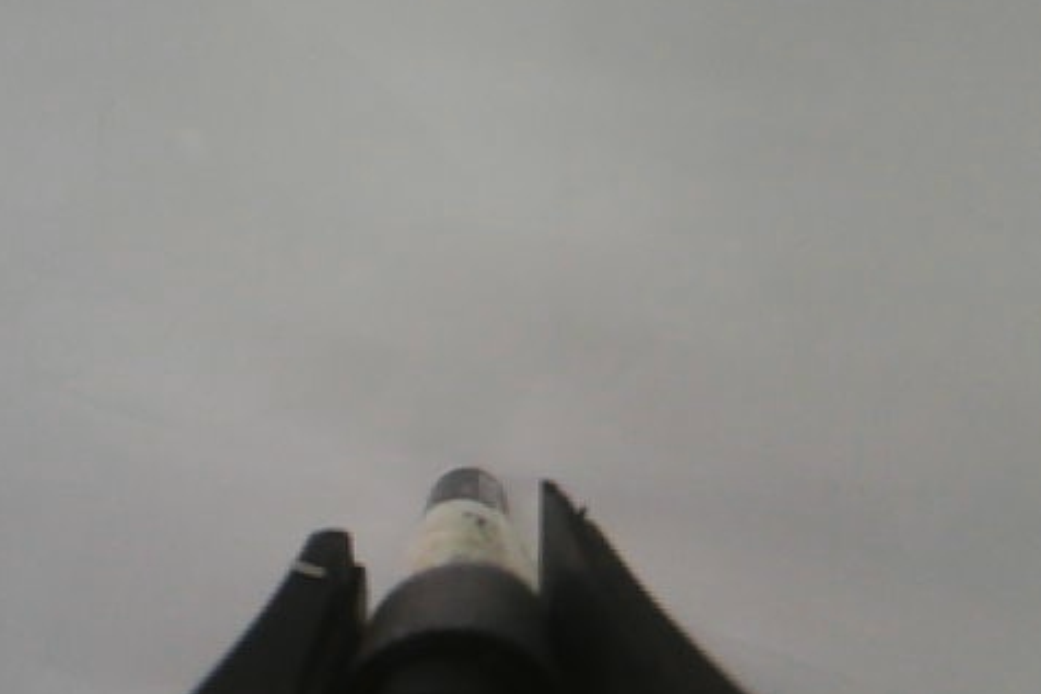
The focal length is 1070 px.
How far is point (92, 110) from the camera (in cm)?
24.7
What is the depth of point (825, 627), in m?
0.210
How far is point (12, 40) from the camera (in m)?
0.253
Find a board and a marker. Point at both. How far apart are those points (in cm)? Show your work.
Board: pixel (445, 209), depth ≈ 22.3 cm
Marker: pixel (462, 635), depth ≈ 8.7 cm
Offset across the image ≈ 4.8 cm
Depth offset = 22.3 − 8.7 = 13.6 cm
Distance = √(offset across the image² + depth offset²) = √(4.8² + 13.6²) = 14.4 cm
